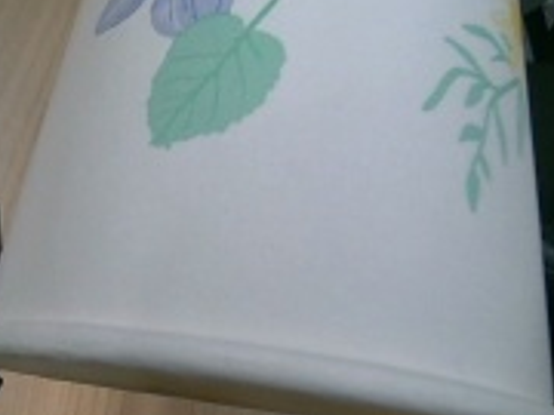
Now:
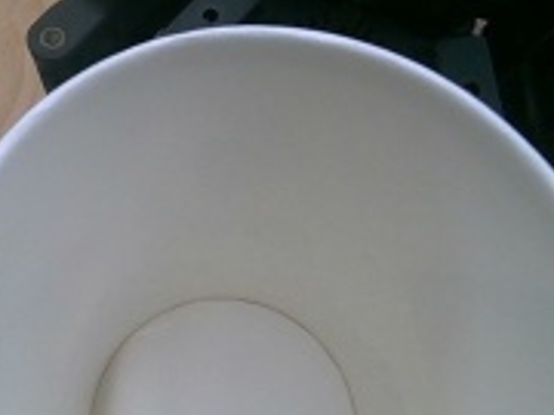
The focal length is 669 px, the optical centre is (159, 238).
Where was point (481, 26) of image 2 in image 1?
out of view
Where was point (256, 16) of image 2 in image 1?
out of view
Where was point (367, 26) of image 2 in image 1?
out of view
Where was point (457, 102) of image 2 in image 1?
out of view
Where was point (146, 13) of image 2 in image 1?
out of view
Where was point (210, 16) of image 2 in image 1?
out of view
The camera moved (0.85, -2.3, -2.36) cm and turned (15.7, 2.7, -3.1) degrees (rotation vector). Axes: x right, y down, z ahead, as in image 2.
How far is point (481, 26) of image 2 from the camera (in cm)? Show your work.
Same point in image 1: out of view, so can't triangulate
Estimated depth: about 13.4 cm
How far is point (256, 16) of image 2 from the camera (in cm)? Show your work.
Same point in image 1: out of view, so can't triangulate
Estimated depth: about 13.3 cm
